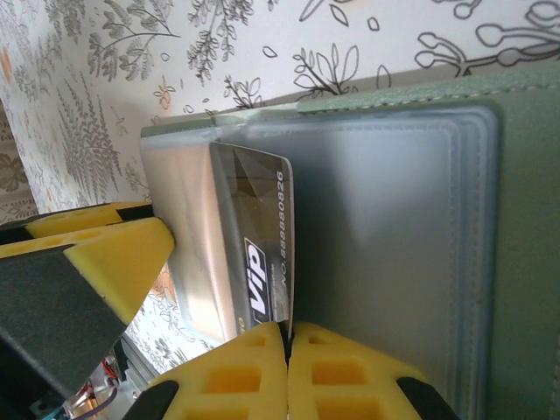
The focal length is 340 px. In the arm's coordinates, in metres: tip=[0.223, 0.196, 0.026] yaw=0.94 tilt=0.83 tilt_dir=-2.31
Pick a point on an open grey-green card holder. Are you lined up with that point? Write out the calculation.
Open grey-green card holder: pixel (394, 220)
Where the gripper would land, going straight down: (315, 320)
Offset right in the image ≈ 0.022 m
Offset up in the image ≈ 0.038 m
Image right, in the arm's axes = (cos(yaw), sin(yaw)) = (cos(0.94), sin(0.94)) = (0.590, 0.808)
Image up, in the arm's axes = (-sin(yaw), cos(yaw)) = (-0.808, 0.590)
Move = offset right × image right + offset up × image up = 0.022 × (0.590, 0.808) + 0.038 × (-0.808, 0.590) = (-0.018, 0.040) m
New position = tip + move = (0.223, 0.196) + (-0.018, 0.040) = (0.205, 0.236) m
Distance to move = √((-0.018)² + 0.040²) = 0.044 m
Lined up (within 0.02 m)? 0.044 ≥ 0.02, so no
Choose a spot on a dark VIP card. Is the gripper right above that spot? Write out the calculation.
Dark VIP card: pixel (258, 237)
Where the gripper would land, going straight down: (315, 320)
Offset right in the image ≈ -0.019 m
Offset up in the image ≈ 0.022 m
Image right, in the arm's axes = (cos(yaw), sin(yaw)) = (cos(0.94), sin(0.94)) = (0.590, 0.808)
Image up, in the arm's axes = (-sin(yaw), cos(yaw)) = (-0.808, 0.590)
Move = offset right × image right + offset up × image up = -0.019 × (0.590, 0.808) + 0.022 × (-0.808, 0.590) = (-0.029, -0.002) m
New position = tip + move = (0.223, 0.196) + (-0.029, -0.002) = (0.194, 0.194) m
Distance to move = √((-0.029)² + (-0.002)²) = 0.029 m
Lined up (within 0.02 m)? 0.029 ≥ 0.02, so no
